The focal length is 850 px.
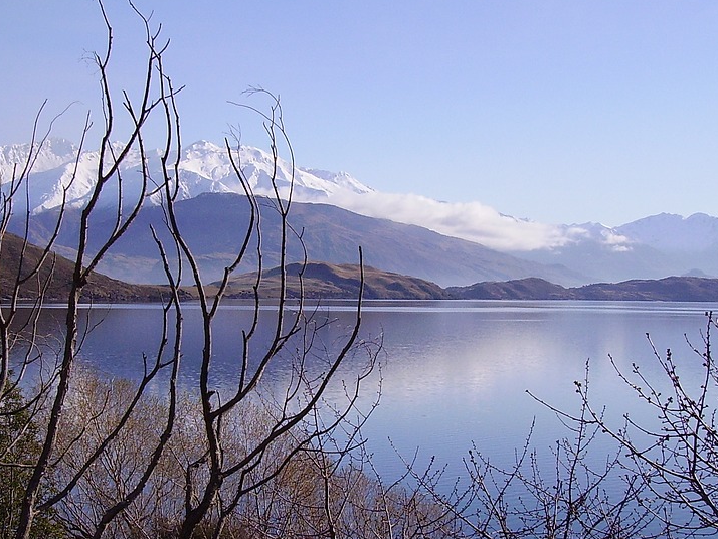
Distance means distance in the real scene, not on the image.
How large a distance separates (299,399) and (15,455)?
1186cm

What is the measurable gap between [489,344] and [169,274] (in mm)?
57597

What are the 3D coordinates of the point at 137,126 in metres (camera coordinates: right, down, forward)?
(-0.69, -0.44, 2.62)

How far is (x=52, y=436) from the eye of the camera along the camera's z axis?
2.87m

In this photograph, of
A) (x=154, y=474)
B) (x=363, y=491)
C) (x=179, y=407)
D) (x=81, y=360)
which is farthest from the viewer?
(x=81, y=360)

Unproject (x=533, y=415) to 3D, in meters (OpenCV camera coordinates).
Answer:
(5.57, 4.74, 27.49)

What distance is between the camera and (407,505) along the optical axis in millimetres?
9306

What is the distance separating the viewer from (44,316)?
41282mm

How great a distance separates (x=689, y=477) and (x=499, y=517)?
6.51 feet

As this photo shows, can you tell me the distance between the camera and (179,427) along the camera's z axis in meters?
18.5

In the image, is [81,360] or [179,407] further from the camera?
[81,360]

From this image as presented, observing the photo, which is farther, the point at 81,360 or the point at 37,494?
the point at 81,360

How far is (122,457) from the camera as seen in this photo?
16.3 meters

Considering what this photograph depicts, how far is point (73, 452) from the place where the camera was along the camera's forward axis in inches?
705

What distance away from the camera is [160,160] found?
2715mm

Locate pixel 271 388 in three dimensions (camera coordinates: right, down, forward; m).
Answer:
(-3.27, 4.42, 30.87)

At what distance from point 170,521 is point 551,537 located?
32.8 feet

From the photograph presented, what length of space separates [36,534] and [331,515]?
22.5ft

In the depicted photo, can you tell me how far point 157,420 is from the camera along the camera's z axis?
21.3 m

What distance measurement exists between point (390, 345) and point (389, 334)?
10.7 meters

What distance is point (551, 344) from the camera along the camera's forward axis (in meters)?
59.1

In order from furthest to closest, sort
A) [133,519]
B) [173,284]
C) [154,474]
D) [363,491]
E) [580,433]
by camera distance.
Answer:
[154,474] > [363,491] > [133,519] > [580,433] > [173,284]

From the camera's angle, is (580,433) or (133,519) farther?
(133,519)
